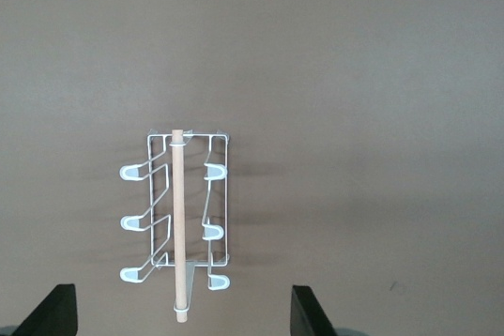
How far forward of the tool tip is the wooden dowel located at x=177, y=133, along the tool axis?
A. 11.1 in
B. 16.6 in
A. 11.1 in
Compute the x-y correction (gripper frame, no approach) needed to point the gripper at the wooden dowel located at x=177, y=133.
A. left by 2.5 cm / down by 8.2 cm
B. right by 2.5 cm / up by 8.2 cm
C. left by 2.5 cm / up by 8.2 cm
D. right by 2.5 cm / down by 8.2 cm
C. left by 2.5 cm / up by 8.2 cm
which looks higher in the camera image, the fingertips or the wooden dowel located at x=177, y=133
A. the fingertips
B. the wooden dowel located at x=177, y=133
B. the wooden dowel located at x=177, y=133
